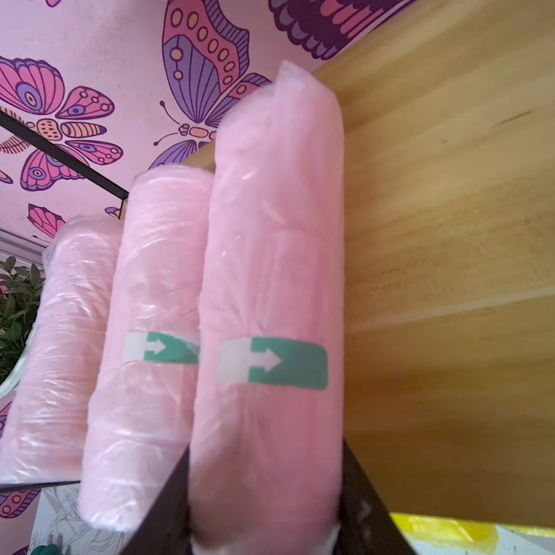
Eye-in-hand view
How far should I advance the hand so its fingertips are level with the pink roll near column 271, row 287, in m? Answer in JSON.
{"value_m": 0.009}
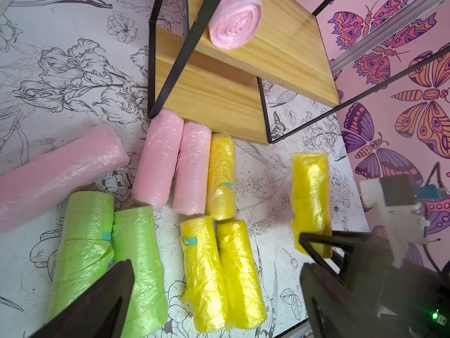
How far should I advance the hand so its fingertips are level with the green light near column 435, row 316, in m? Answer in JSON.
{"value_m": 0.034}
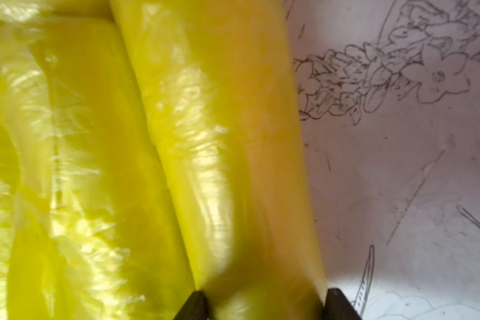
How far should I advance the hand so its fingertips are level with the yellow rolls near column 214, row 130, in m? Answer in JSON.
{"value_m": 0.009}
